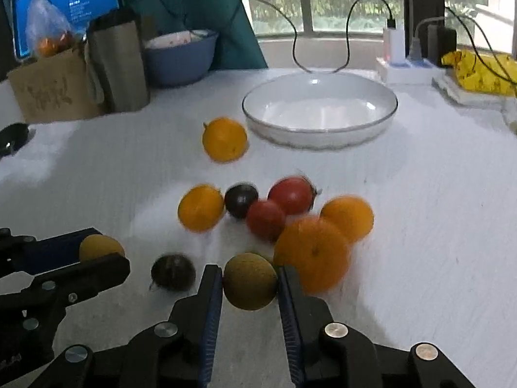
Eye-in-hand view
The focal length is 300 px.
<question>Suppose the robot spins its wrist half a turn around the camera's viewing axis. Would the lone orange at (225, 138) then appear right or left of the steel tumbler?</question>
<answer>Left.</answer>
<question>Which way, right or left in the image, would the lone orange at (225, 138) be shoved if the steel tumbler were pushed straight into it?</question>
<answer>Right.</answer>
<question>If this photo were printed as a transparency, would the power strip appear on the right or left when viewed face-down?</question>
<answer>Left.</answer>
